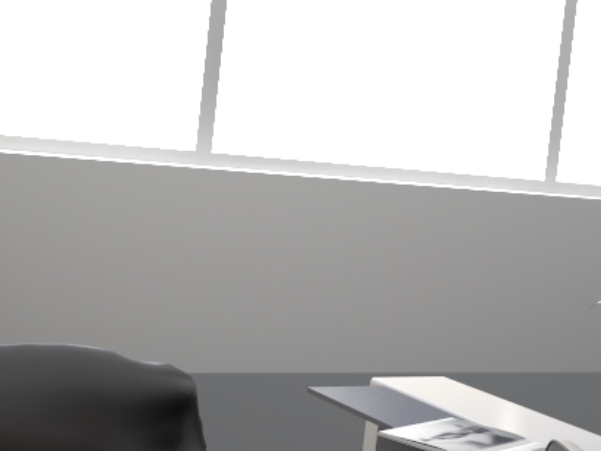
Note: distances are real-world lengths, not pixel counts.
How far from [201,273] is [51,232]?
2.26 feet

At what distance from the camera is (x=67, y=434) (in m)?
1.68

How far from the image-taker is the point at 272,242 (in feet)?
18.3

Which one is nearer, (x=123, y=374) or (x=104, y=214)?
(x=123, y=374)

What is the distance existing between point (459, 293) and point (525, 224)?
19.1 inches

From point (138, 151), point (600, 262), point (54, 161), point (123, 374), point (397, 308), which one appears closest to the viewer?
point (123, 374)

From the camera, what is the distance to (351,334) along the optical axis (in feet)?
19.2

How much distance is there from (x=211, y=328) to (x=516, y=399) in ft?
4.53

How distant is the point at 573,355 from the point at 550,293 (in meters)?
0.36

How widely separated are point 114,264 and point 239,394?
0.73 metres

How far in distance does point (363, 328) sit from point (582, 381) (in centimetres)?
119

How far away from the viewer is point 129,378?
5.36 ft

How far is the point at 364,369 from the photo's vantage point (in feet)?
19.4

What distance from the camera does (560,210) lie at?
6363 mm

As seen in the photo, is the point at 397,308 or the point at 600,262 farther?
the point at 600,262

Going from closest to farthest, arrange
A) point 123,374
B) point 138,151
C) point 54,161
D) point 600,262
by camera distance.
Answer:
point 123,374 < point 54,161 < point 138,151 < point 600,262

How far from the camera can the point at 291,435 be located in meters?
4.64

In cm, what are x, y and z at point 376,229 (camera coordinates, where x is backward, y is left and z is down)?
(-585, -34, 1)

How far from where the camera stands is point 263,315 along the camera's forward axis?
5617mm

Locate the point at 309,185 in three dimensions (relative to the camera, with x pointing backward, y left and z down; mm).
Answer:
(-5645, -36, -177)

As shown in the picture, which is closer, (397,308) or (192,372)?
(192,372)

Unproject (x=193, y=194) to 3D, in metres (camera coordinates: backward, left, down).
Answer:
(-5.37, 0.45, -0.13)

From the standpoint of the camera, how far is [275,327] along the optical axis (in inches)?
223
